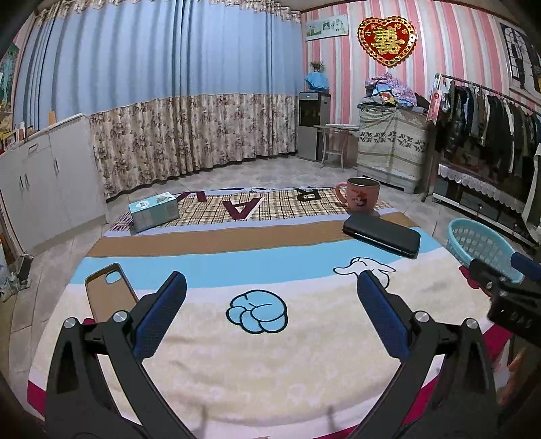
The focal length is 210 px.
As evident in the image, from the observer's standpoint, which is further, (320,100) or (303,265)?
(320,100)

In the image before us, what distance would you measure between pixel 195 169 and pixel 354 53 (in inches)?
103.60

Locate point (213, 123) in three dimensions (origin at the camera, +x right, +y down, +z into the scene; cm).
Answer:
(-68.3, -109.7, 228.5)

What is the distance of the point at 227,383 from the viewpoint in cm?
14.4

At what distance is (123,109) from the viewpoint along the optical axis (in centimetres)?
152.4

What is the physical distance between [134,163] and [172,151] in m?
0.453

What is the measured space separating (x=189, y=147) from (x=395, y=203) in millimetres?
2220

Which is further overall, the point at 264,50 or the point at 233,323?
the point at 264,50

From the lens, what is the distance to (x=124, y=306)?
20.7 centimetres

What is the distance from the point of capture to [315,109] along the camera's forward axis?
2606mm

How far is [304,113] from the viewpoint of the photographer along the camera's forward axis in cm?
274.6

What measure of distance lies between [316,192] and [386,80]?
6.982 feet

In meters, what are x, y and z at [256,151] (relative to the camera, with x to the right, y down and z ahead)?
(-0.189, -0.892, 2.828)

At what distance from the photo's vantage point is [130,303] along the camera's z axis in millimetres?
212

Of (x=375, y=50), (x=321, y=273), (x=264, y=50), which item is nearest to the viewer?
(x=321, y=273)

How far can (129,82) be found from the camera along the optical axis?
143.7cm

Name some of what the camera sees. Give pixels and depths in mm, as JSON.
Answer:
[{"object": "pink mug", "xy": [362, 196], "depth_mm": 413}, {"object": "black phone-like case", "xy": [382, 235], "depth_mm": 338}, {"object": "cartoon cloth", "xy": [271, 355], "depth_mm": 174}, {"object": "brown phone cover", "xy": [110, 292], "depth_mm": 223}, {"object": "tissue box", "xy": [154, 211], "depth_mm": 388}]

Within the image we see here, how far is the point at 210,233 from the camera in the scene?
0.378m
